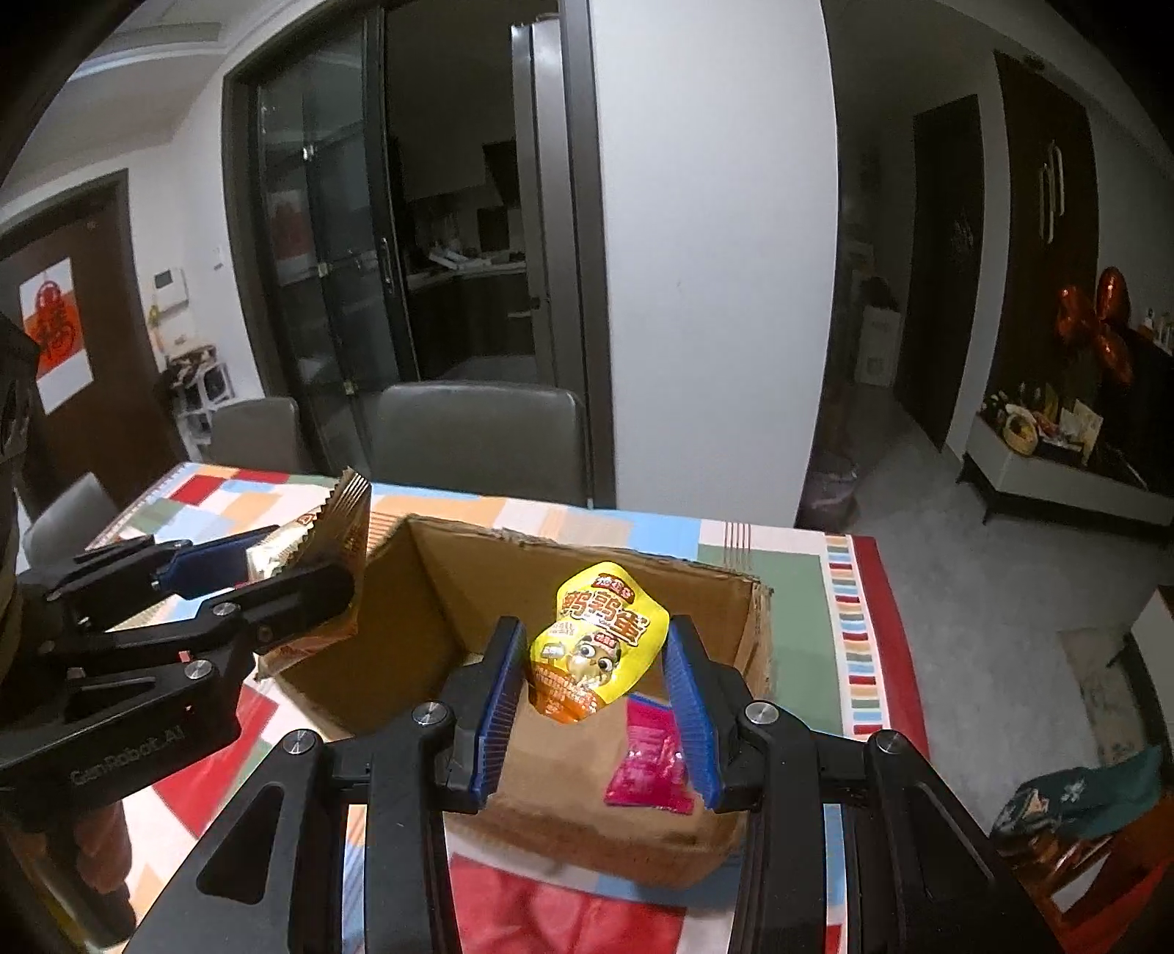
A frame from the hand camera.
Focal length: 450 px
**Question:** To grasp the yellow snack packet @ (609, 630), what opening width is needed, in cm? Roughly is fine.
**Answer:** 3

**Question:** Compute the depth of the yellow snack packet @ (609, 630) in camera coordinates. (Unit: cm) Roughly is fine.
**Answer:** 11

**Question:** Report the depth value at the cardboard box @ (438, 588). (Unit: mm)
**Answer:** 321

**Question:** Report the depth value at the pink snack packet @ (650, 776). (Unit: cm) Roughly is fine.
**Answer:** 26

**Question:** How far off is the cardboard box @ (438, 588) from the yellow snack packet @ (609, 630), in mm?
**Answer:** 242

